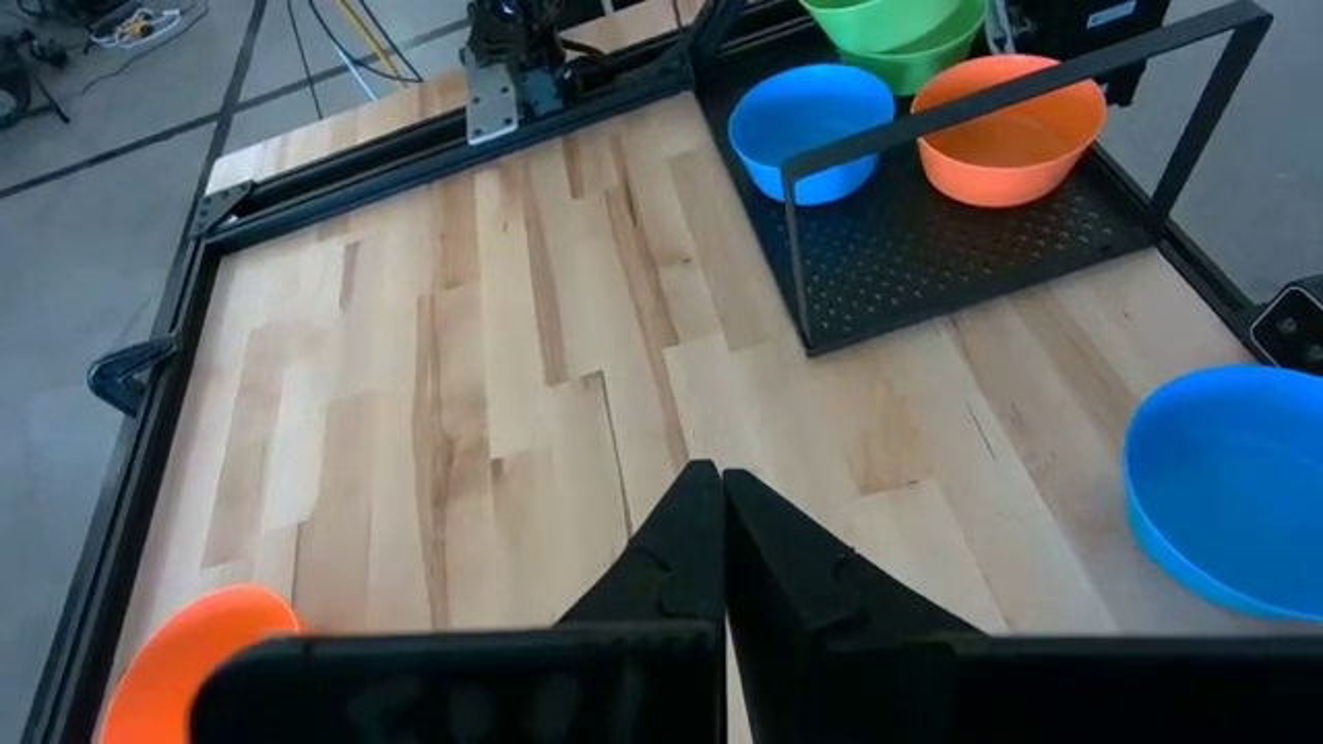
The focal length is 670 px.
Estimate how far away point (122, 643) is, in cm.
44.6
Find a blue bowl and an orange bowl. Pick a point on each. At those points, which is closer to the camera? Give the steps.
Blue bowl: pixel (1224, 441), depth ~ 34.0 cm
Orange bowl: pixel (976, 164), depth ~ 47.5 cm
Depths: 34.0 < 47.5
Answer: blue bowl
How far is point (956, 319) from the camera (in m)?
0.42
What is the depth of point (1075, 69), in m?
0.30
